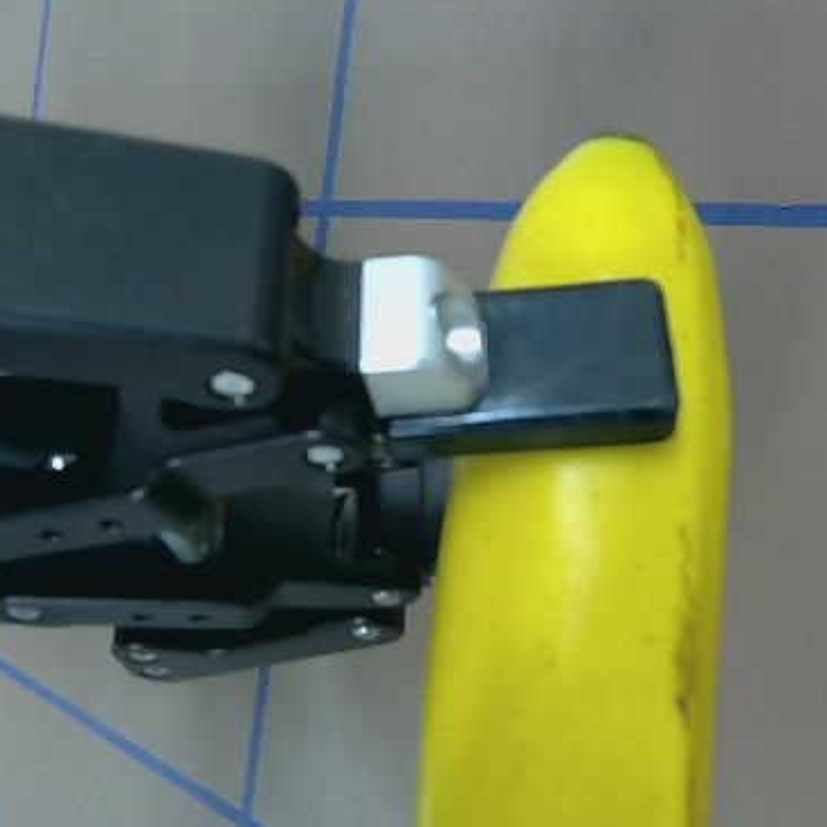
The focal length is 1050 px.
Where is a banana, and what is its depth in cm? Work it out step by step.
Location: (577, 607)
Opposite edges: (443, 543), (720, 559)
Size in the image = √((720 - 443)² + (559 - 543)²) = 277 px
Actual size ≈ 3.9 cm
Depth = focal length × actual size / size in the image = 1050 × 3.9 / 277 = 14.8 cm
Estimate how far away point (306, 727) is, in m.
0.653
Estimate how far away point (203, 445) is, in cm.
14.2
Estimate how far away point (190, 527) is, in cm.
15.8
